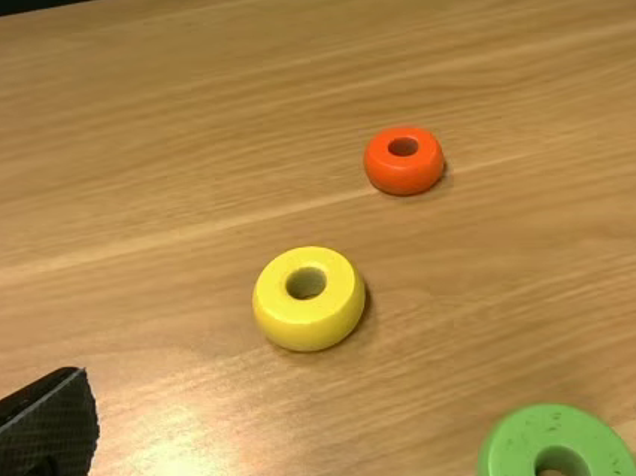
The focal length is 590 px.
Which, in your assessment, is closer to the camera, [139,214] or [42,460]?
[42,460]

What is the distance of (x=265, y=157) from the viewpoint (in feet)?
1.155

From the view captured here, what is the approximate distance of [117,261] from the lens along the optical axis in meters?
0.307

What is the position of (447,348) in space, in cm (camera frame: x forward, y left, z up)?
(24.5, -5.4, -4.6)

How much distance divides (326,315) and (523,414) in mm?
84

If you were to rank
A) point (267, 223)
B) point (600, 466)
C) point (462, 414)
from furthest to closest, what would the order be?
point (267, 223) > point (462, 414) > point (600, 466)

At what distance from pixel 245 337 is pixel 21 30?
16.43 inches

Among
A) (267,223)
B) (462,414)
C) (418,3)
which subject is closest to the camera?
(462,414)

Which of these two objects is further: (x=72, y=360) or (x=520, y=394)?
(x=72, y=360)

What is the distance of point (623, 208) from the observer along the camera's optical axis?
0.936 ft

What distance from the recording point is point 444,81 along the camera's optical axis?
0.387 meters

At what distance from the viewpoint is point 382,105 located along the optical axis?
1.232 ft

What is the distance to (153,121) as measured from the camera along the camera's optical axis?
1.296ft

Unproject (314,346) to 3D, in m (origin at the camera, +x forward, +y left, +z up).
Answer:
(0.244, 0.001, -0.044)

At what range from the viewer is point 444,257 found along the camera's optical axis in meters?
0.280

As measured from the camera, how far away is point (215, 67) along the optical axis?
43.7cm

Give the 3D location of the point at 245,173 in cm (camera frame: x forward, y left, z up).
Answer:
(34.4, 4.2, 3.8)

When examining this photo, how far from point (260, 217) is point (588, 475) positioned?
0.197m

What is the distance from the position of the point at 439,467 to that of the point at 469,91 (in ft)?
0.816

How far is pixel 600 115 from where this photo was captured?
1.118ft

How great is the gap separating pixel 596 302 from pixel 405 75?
21.4cm

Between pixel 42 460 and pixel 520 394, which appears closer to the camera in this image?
pixel 42 460

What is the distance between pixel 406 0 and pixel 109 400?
1.279ft
